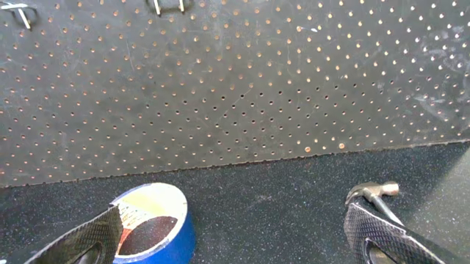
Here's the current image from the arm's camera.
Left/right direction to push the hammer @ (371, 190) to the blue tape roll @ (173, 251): left.
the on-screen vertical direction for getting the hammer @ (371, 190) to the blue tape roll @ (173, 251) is down
